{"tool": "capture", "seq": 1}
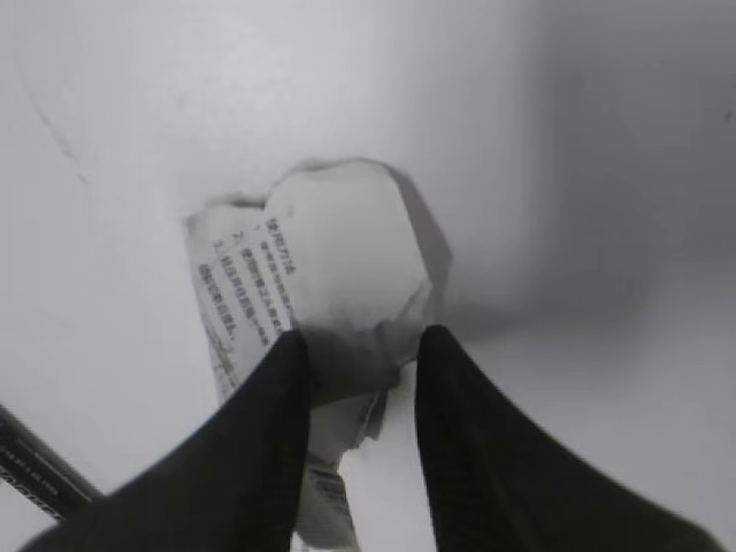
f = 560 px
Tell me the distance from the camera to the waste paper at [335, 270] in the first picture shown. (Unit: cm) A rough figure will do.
12 centimeters
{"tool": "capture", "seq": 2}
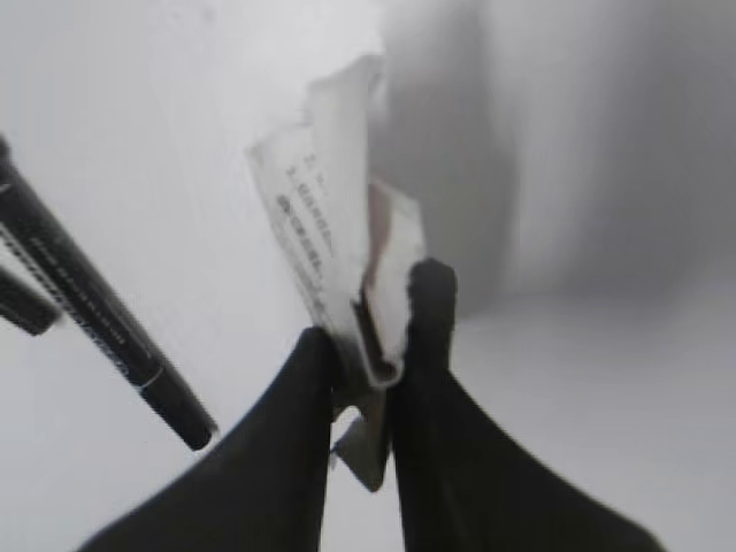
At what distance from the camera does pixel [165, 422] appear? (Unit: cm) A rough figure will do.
17 centimeters
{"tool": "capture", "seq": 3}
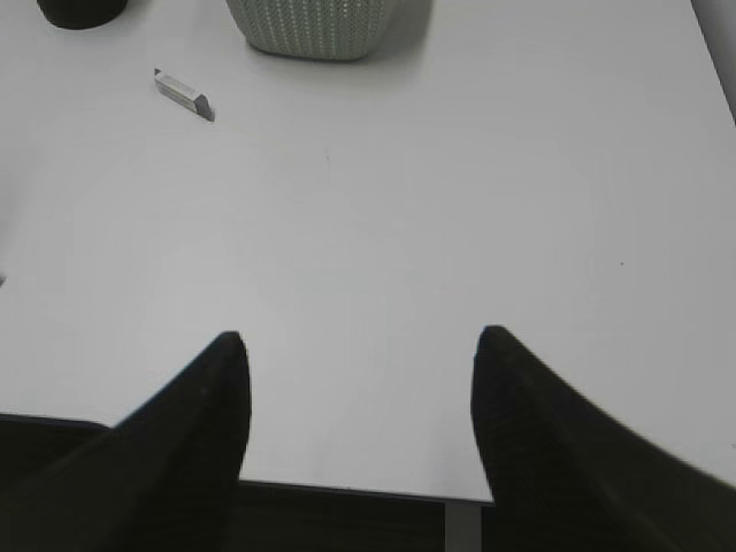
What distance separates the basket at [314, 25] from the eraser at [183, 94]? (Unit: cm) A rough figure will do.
11 centimeters
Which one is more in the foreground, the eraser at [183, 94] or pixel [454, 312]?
Pixel [454, 312]
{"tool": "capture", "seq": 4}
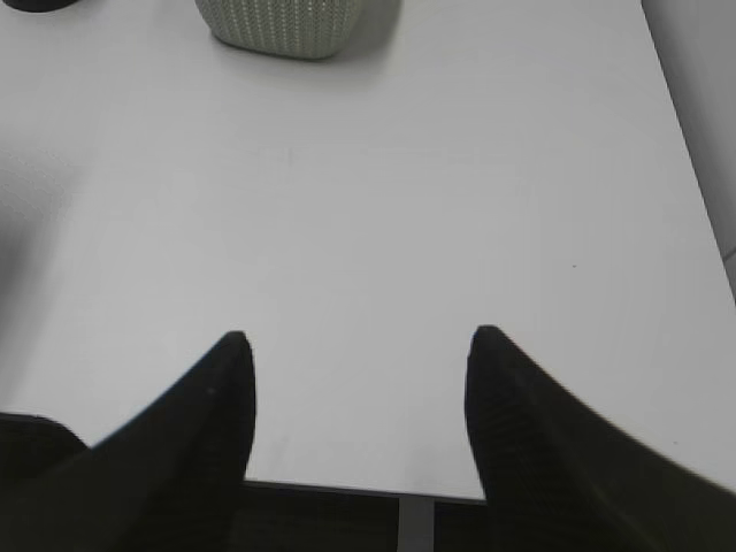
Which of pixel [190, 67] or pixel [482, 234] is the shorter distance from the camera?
Pixel [482, 234]
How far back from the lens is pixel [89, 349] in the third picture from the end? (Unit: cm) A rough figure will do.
17 centimeters
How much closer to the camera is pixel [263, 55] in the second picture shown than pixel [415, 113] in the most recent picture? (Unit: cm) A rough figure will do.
34 centimeters
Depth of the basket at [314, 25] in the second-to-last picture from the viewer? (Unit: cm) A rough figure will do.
44 centimeters
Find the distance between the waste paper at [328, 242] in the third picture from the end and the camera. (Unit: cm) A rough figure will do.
11 centimeters
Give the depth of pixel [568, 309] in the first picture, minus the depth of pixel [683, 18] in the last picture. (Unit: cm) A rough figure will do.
-39 centimeters
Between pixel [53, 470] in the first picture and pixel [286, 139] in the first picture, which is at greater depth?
Pixel [53, 470] in the first picture
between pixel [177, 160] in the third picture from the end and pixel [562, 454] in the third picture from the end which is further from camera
Pixel [562, 454] in the third picture from the end
